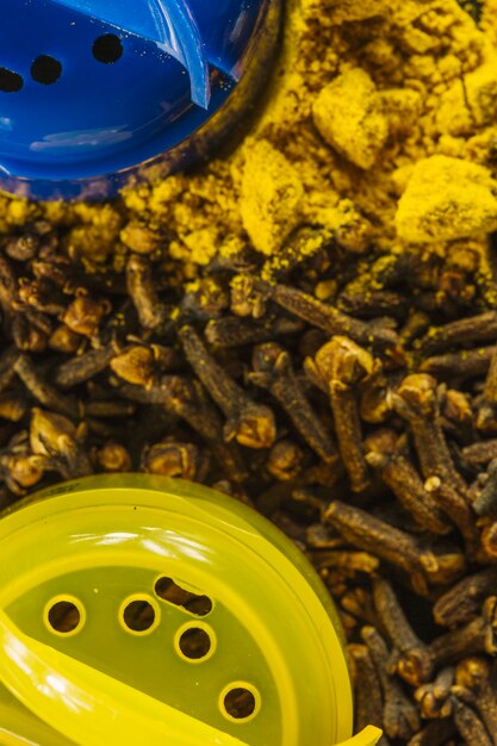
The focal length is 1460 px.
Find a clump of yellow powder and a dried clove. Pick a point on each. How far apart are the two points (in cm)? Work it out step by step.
Clump of yellow powder: at (269, 197), depth ≈ 14.7 cm
Dried clove: at (230, 397), depth ≈ 15.2 cm
Gap in the image plane ≈ 2.1 cm
Depth gap = 15.2 - 14.7 = 0.5 cm
Distance = √(gap in the image plane² + depth gap²) = √(2.1² + 0.5²) = 2.2 cm
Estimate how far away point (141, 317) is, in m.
0.153
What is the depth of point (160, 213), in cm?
15.3
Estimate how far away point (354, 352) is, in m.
0.146
